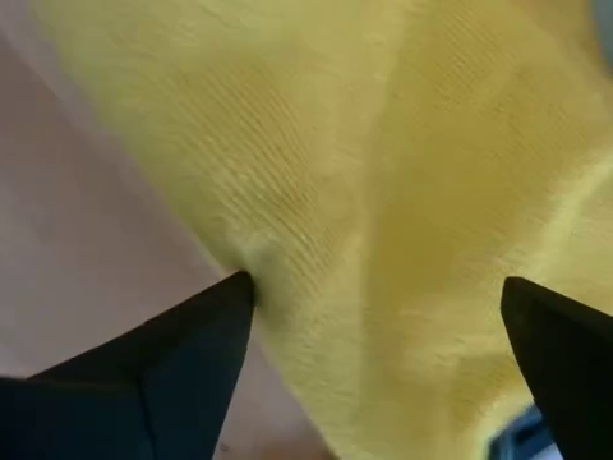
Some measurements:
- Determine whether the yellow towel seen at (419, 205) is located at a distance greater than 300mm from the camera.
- no
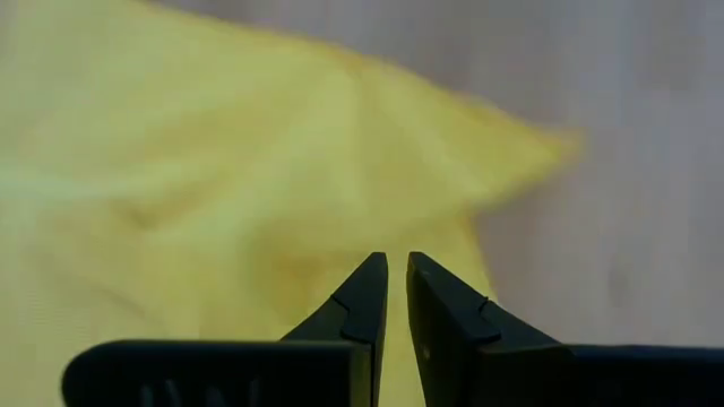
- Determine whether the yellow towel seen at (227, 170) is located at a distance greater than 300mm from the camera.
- no
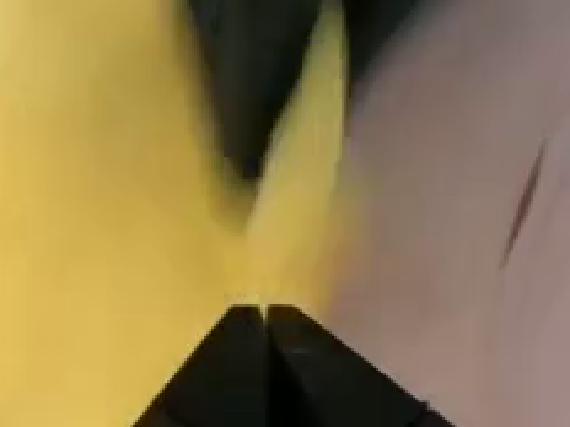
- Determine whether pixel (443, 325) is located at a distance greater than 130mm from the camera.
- yes
